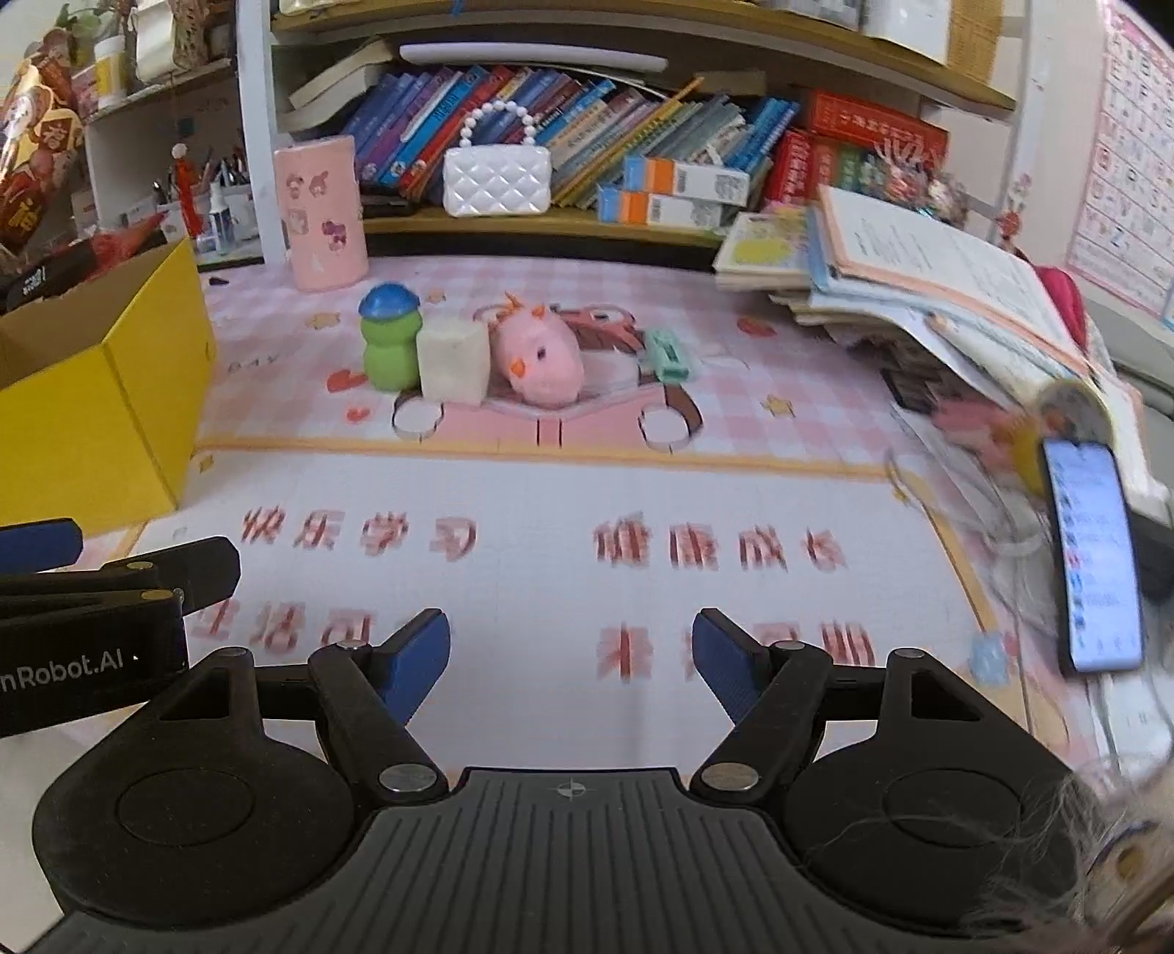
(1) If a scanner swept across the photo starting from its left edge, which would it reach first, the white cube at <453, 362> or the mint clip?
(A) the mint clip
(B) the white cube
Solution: B
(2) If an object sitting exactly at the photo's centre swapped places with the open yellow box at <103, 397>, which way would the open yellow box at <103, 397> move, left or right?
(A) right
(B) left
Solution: A
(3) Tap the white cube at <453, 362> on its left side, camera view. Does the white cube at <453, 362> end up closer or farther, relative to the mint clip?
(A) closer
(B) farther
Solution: A
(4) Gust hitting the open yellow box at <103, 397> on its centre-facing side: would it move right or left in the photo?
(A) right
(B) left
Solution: B
